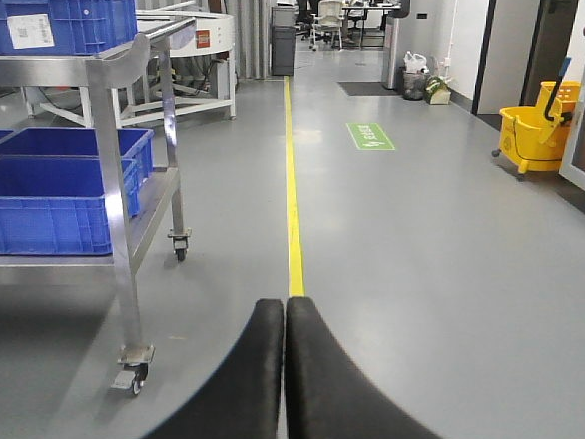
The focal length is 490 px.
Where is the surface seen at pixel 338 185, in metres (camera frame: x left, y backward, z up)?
(-0.270, -2.866, 0.197)

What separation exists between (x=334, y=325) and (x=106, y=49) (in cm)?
109.1

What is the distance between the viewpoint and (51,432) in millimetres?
1249

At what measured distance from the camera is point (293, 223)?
2.399 meters

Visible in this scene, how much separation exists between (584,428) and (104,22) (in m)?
1.601

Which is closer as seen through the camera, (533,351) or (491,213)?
(533,351)

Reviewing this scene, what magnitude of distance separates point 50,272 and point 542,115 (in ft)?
8.690

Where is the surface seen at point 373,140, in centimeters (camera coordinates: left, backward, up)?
(-61.2, -372.3, 59.5)

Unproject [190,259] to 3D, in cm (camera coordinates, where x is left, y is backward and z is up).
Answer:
(42.6, -205.6, -16.7)

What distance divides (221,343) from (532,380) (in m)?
0.934

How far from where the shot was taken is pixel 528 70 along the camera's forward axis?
438.9 centimetres

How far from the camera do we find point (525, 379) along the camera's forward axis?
1474mm

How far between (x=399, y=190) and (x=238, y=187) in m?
0.920

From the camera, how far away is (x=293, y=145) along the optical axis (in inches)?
140.50

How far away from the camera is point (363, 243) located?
7.306 feet

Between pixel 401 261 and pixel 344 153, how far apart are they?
1.489m

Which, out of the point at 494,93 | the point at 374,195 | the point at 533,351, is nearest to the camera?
the point at 533,351

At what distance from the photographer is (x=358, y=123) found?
416.9cm

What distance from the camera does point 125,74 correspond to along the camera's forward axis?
104.7 centimetres

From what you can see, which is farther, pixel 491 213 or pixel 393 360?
pixel 491 213

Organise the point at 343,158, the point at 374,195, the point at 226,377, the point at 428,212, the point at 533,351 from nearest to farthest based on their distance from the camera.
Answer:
the point at 226,377
the point at 533,351
the point at 428,212
the point at 374,195
the point at 343,158

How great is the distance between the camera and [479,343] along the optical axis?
1615 mm
